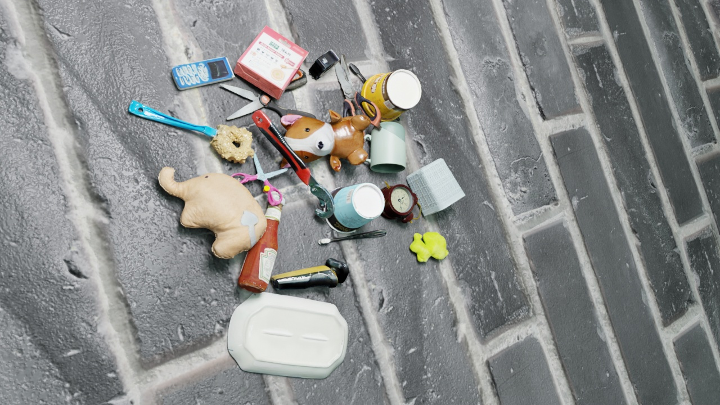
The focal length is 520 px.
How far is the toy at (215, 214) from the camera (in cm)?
101.0
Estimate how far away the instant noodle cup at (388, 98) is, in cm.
123.7
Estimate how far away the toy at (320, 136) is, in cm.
113.5
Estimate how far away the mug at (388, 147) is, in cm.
123.3
